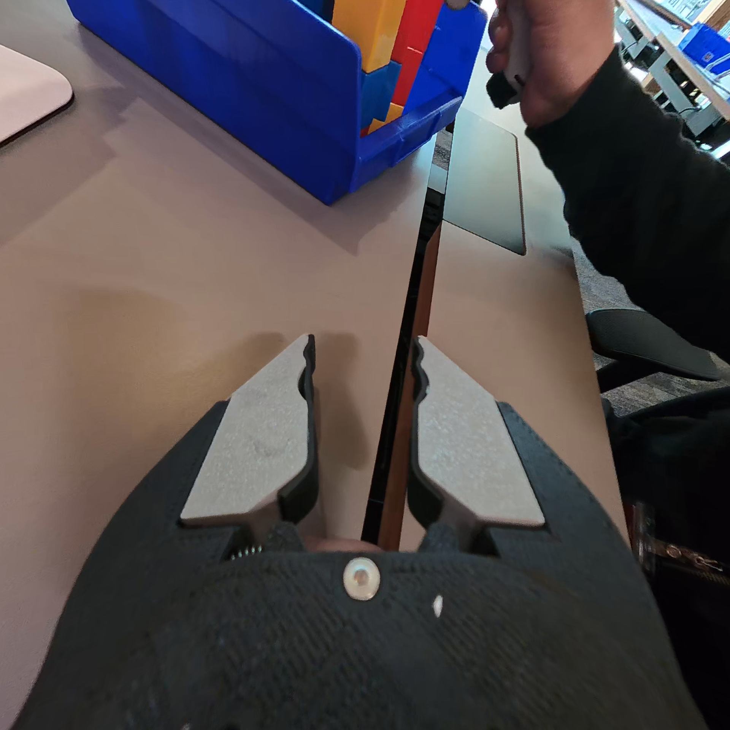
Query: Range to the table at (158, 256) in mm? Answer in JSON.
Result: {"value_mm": 185}
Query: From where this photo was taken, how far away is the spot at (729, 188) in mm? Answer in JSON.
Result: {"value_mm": 244}
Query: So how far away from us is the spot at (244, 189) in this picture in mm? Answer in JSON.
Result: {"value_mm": 230}
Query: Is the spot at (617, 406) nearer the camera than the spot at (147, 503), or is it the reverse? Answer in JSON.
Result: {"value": "spot at (147, 503)"}
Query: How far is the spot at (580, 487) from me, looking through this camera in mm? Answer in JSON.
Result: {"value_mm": 68}
